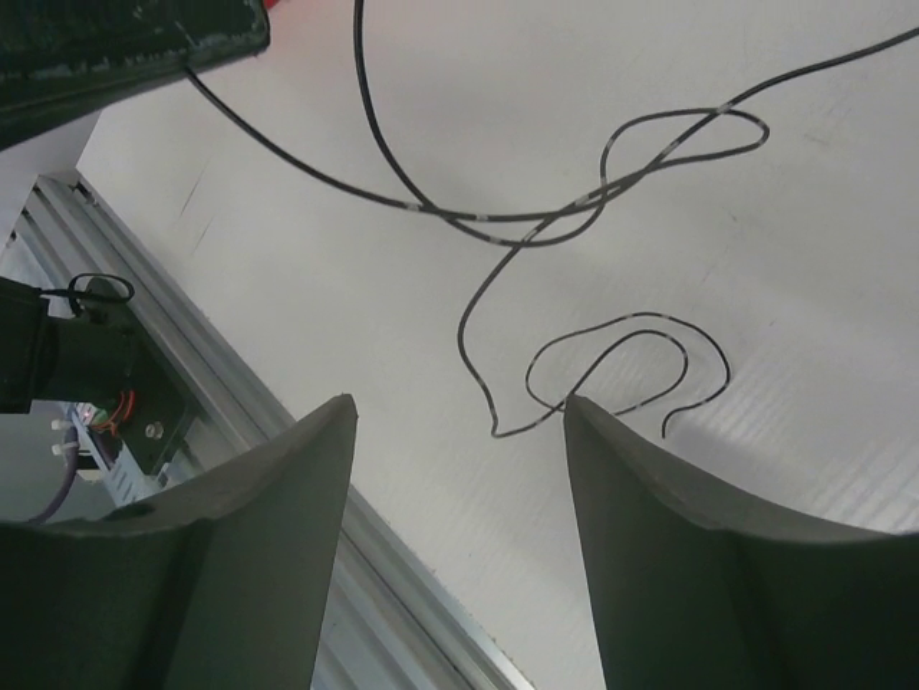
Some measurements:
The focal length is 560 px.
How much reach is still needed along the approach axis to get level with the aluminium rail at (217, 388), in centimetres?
about 15.4 cm

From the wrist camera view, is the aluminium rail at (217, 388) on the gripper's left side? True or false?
true

